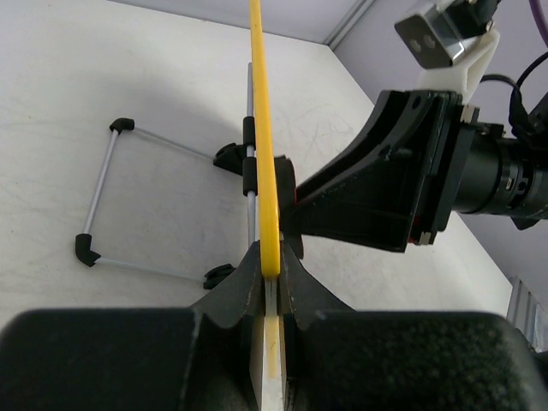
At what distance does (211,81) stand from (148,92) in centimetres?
11.0

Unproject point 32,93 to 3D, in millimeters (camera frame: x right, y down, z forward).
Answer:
(-217, -104, 295)

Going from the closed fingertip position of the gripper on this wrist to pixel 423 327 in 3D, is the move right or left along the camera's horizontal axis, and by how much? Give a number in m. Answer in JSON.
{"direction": "right", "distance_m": 0.016}

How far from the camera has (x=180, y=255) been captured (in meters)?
0.297

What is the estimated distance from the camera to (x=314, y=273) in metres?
0.381

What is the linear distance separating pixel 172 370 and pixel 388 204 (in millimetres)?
199

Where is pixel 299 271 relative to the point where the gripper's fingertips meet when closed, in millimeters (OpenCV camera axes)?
(9, 2, -44)

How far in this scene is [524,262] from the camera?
73.0 centimetres

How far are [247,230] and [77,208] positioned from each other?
160 millimetres

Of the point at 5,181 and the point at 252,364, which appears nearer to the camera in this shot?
the point at 252,364

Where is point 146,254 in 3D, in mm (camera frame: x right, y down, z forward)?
(-108, 36, 278)

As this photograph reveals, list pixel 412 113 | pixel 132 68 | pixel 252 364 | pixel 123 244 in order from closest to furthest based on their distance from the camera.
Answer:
pixel 252 364
pixel 412 113
pixel 123 244
pixel 132 68

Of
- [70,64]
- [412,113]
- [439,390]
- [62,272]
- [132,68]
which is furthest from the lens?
[132,68]

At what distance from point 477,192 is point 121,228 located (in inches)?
10.50

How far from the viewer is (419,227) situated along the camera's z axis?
0.213 meters

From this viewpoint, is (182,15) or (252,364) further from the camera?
(182,15)

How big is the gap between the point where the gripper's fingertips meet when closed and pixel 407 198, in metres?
0.104

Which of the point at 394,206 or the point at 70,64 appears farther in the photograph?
the point at 70,64

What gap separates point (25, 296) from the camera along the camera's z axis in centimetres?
21.5

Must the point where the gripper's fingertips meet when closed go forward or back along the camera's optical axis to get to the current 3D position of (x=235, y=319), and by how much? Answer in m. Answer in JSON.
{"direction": "back", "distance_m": 0.081}

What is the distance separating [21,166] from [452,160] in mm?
306

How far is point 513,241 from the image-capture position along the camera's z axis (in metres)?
0.732

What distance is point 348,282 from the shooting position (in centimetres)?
40.7

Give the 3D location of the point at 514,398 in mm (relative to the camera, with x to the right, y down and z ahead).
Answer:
(21, 16, 29)

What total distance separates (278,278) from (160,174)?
0.256 metres

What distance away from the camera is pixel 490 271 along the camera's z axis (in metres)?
0.692

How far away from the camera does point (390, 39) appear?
2.591 ft
